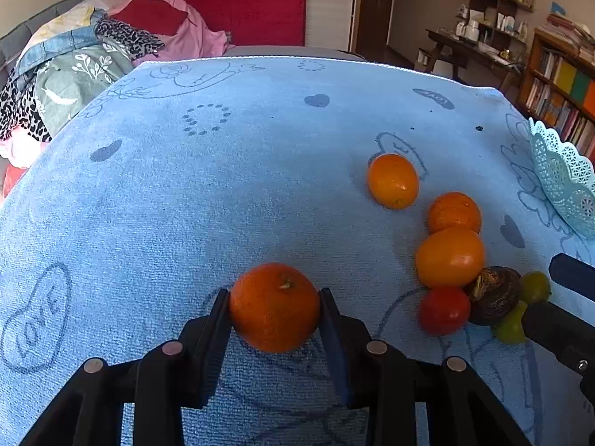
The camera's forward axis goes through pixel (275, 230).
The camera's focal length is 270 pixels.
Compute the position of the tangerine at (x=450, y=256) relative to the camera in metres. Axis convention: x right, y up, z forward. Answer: (0.093, -0.016, 0.122)
